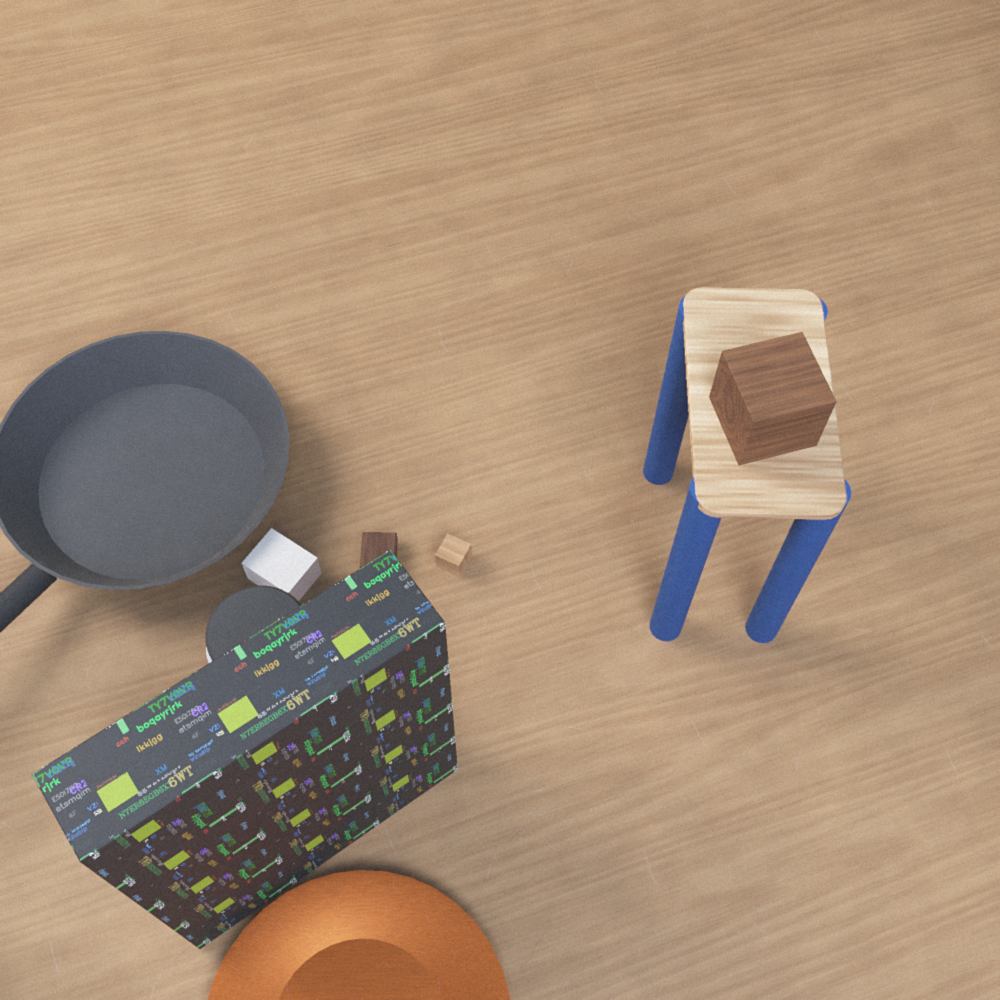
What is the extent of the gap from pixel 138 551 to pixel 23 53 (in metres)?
0.597

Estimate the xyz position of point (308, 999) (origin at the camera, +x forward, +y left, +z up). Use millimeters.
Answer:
(851, 130, -340)

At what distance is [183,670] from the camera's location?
965mm

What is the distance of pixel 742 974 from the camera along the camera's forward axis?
86.4 cm

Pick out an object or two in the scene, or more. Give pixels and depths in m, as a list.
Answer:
- block (282, 565): 0.976 m

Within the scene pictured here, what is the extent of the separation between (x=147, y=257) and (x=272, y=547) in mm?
345

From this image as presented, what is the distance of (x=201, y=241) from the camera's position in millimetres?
1162

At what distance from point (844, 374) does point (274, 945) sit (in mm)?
663

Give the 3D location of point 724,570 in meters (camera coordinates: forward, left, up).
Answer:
(1.008, -0.181, -0.057)

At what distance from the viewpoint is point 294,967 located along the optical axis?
2.821 feet

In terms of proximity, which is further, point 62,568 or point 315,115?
point 315,115

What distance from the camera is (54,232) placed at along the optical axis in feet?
3.827

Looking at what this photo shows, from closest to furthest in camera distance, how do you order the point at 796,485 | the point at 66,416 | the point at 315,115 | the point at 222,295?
the point at 796,485 → the point at 66,416 → the point at 222,295 → the point at 315,115

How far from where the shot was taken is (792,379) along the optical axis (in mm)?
757

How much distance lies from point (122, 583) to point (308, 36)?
0.637 m

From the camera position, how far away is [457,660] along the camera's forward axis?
97.1 cm

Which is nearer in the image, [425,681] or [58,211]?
[425,681]

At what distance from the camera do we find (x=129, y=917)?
87.9 centimetres
